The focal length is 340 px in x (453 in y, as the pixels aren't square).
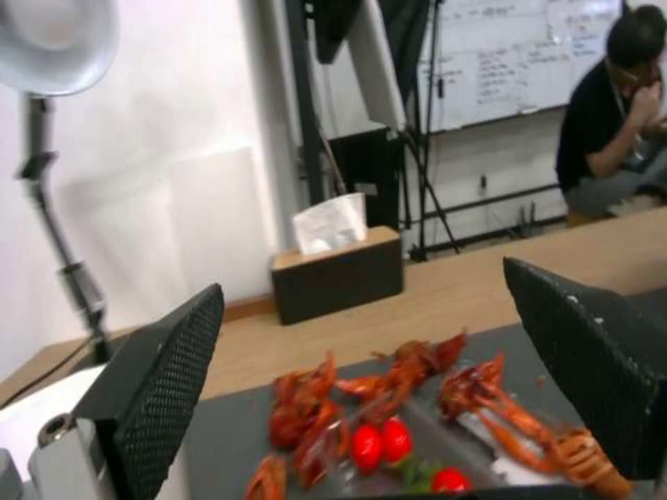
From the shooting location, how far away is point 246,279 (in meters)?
0.64

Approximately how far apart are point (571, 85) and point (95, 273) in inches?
118.51

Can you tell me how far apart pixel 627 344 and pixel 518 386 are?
1.082 feet

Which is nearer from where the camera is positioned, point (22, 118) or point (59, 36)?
point (59, 36)

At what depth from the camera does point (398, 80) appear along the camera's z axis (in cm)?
113.2

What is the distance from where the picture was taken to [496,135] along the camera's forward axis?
2684 mm

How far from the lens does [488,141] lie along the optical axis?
8.839ft

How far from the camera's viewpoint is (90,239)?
2.049 ft

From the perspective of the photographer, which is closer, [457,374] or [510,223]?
[457,374]

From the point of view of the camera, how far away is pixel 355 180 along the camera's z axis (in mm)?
2644

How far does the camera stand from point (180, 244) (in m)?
0.63

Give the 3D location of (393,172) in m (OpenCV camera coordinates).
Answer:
(0.432, -0.428, 2.370)

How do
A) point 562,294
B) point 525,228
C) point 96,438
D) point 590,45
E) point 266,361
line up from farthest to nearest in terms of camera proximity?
1. point 525,228
2. point 590,45
3. point 266,361
4. point 562,294
5. point 96,438

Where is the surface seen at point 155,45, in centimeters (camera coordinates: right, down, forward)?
(-29.9, -26.5, 56.6)

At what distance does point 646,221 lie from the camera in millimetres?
648

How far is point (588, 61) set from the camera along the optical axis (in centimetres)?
241.0

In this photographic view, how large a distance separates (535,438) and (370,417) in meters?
0.14

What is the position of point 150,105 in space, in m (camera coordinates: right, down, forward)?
(-0.319, -0.195, 0.586)

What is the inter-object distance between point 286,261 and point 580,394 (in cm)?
51.6

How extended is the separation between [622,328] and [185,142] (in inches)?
25.29

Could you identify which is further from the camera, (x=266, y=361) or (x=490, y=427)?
(x=266, y=361)

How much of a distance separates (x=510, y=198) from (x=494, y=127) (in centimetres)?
49.8

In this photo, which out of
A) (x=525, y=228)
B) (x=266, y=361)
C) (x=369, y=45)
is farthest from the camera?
(x=525, y=228)
